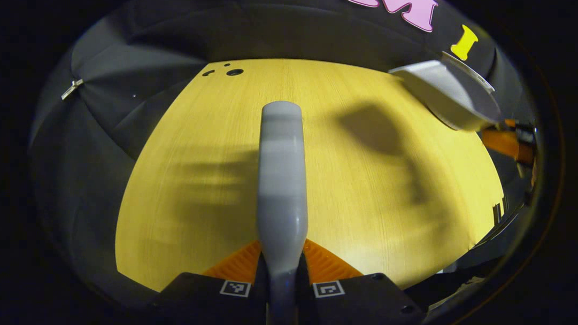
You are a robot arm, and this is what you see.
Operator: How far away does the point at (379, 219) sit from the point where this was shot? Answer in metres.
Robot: 0.208 m
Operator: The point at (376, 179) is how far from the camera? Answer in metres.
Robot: 0.247 m
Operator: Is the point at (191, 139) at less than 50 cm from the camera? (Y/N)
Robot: Y
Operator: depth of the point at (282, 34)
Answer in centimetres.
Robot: 41.4 cm
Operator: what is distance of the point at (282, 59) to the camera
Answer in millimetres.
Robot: 520 mm
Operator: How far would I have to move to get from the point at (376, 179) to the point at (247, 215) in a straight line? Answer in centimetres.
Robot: 20.3 cm
